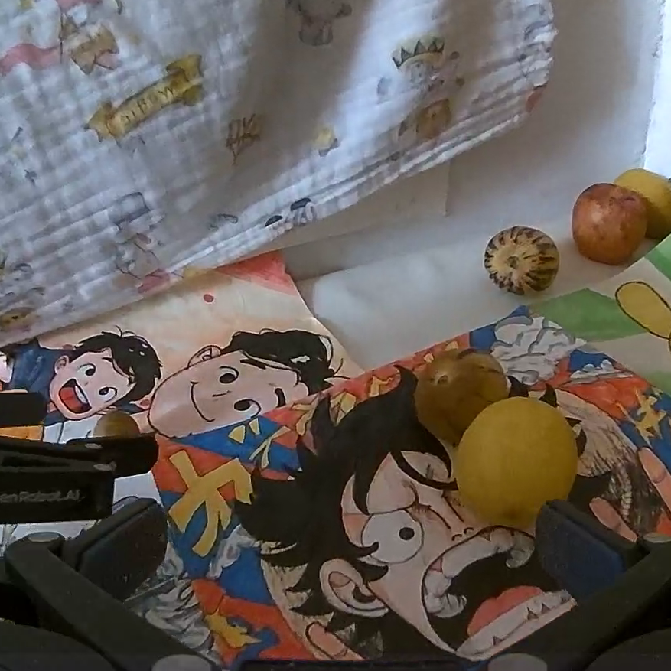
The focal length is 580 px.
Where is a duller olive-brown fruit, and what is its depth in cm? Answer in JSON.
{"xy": [458, 402], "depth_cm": 27.5}
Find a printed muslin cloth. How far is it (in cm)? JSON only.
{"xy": [115, 69], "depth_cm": 26.0}
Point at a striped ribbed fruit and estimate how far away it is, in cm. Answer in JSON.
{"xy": [521, 260], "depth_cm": 36.8}
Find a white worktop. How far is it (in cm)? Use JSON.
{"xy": [391, 298], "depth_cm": 40.1}
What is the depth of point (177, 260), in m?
0.357
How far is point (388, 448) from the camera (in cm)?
29.5
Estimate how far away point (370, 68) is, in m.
0.322
